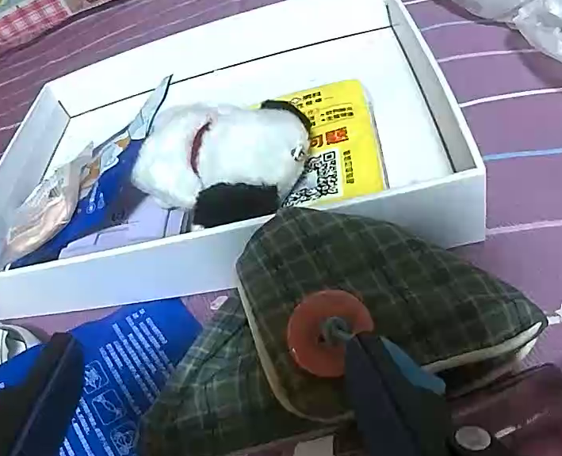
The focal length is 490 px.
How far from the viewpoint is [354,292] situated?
141 mm

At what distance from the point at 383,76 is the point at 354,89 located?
1.85 inches

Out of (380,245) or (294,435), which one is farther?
(380,245)

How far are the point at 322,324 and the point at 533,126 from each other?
6.38 inches

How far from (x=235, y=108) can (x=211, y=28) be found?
5.38 inches

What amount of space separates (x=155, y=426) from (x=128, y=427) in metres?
0.029

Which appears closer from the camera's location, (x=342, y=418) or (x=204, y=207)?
(x=342, y=418)

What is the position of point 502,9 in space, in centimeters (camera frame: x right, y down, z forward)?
(14.1, -13.1, 25.6)

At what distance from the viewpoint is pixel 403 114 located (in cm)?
24.8

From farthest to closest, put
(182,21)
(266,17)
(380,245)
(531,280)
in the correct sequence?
1. (182,21)
2. (266,17)
3. (531,280)
4. (380,245)

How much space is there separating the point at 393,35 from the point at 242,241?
201 mm

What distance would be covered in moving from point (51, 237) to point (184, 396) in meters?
0.119

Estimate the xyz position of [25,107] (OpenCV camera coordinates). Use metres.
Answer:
(-0.249, -0.120, 0.423)

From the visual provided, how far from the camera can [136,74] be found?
336 mm

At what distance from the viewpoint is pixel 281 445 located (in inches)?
4.59

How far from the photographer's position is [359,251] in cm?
15.0

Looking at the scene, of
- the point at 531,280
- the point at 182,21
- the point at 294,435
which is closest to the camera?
the point at 294,435

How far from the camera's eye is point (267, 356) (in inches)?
5.48

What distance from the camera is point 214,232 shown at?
0.178 m

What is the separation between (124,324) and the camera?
8.11 inches

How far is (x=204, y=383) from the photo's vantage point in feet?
0.477

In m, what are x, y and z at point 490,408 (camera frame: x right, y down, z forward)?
(0.052, 0.043, 0.105)
